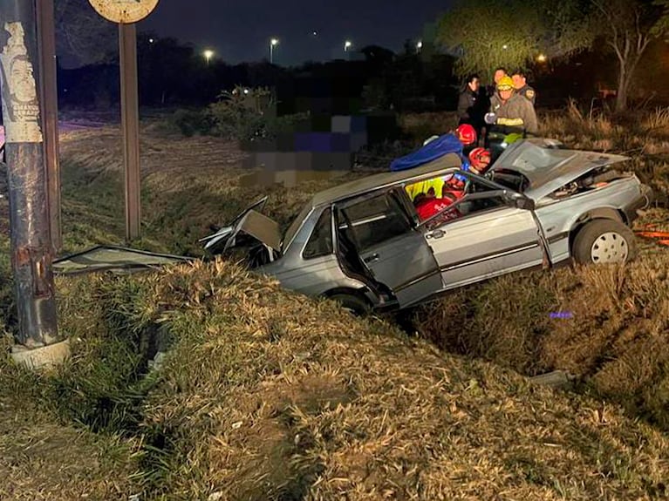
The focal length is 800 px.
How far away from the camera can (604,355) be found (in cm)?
630

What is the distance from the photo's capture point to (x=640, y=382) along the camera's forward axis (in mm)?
5832

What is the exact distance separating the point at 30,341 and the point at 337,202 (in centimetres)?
305

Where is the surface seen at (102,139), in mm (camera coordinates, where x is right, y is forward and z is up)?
(-6634, 22797, 3167)

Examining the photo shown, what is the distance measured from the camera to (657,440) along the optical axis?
376 cm

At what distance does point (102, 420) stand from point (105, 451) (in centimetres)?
55

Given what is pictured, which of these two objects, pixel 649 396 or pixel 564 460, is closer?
pixel 564 460

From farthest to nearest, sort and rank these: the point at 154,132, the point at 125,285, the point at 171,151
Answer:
the point at 154,132
the point at 171,151
the point at 125,285

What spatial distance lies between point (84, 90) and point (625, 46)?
25.3 metres

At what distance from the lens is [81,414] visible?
167 inches

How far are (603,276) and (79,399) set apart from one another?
4542mm

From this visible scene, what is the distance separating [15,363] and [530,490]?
3212 mm

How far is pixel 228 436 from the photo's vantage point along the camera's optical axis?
3.48 meters

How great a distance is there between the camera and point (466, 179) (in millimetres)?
7227

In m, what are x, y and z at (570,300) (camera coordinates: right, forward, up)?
(2.03, 6.87, -0.43)

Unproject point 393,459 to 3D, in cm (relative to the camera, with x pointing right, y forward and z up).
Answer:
(24, 319, -84)

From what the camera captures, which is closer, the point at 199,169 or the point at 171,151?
the point at 199,169

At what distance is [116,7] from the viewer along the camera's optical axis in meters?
8.52

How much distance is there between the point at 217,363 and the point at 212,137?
18709mm

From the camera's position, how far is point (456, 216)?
7.04 metres

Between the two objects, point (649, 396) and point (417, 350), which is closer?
point (417, 350)

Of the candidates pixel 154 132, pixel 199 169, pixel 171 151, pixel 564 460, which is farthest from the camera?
pixel 154 132

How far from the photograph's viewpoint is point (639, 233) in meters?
8.73
